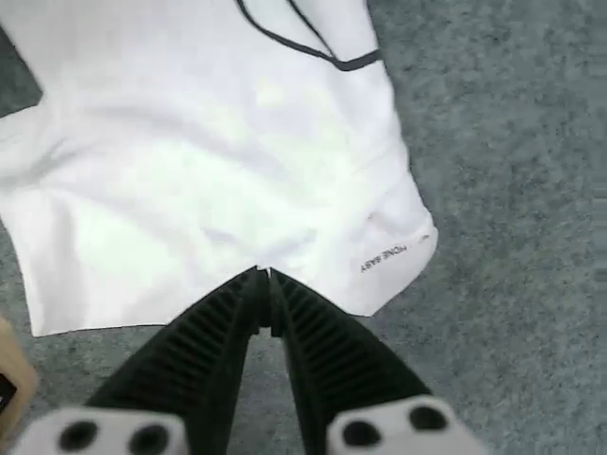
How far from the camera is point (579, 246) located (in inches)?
9.93

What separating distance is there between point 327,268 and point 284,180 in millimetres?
58

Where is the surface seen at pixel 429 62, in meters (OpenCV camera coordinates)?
(0.063, -0.077, 0.209)

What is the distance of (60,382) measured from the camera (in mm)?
254

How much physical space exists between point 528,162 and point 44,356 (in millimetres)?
290

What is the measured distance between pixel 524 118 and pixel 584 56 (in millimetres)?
40

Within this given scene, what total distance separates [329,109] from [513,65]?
9.3cm

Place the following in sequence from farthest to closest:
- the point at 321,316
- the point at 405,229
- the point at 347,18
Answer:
the point at 405,229, the point at 347,18, the point at 321,316

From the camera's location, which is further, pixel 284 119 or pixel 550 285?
pixel 550 285

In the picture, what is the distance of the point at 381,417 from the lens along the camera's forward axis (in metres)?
0.08

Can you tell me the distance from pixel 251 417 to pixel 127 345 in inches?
3.63

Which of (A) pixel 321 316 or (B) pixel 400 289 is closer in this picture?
(A) pixel 321 316

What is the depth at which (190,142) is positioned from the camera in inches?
8.29

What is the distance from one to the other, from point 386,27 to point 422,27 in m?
0.02

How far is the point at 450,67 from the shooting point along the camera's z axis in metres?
0.21

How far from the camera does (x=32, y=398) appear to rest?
0.841 ft

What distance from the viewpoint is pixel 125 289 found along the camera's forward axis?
0.24 meters

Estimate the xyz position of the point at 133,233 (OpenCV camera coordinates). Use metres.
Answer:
(-0.085, 0.007, 0.224)

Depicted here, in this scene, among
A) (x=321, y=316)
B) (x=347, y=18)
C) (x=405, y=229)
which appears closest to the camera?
(x=321, y=316)

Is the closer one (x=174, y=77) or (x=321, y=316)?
(x=321, y=316)

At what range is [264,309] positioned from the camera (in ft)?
0.42

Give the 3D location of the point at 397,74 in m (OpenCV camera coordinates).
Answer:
(0.049, -0.071, 0.210)

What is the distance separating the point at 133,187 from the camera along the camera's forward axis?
0.21 meters
